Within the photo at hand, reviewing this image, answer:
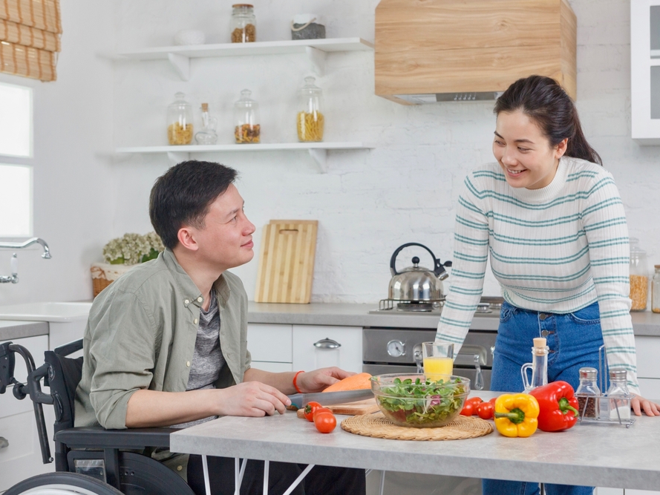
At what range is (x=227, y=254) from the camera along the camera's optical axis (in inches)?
80.7

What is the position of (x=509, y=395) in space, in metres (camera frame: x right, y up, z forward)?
(0.34, -0.28, 1.57)

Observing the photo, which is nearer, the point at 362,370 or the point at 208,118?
the point at 362,370

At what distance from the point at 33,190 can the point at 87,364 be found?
2.11 meters

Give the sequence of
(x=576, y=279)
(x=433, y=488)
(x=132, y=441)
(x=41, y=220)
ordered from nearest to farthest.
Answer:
1. (x=132, y=441)
2. (x=576, y=279)
3. (x=433, y=488)
4. (x=41, y=220)

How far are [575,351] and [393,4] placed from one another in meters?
1.83

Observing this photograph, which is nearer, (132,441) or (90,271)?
(132,441)

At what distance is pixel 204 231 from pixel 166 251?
0.39 ft

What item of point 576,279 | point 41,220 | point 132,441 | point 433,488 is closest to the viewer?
point 132,441

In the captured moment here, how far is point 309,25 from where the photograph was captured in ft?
12.7

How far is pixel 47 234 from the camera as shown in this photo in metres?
3.90

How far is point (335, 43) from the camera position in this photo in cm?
379

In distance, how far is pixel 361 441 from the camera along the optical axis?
4.97 ft

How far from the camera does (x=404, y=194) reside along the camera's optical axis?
3.92m

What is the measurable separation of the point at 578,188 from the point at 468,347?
1224 mm

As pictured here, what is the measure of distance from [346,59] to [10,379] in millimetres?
2505

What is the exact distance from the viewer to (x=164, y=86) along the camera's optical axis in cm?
429

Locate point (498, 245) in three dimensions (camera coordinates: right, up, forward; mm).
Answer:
(441, 6, 2202)

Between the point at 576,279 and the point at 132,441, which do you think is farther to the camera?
the point at 576,279

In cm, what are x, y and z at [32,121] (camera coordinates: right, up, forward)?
(-135, 57, 380)

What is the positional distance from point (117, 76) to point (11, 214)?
1027 mm

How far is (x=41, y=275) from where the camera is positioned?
3854 millimetres

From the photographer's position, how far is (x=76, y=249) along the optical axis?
408 centimetres
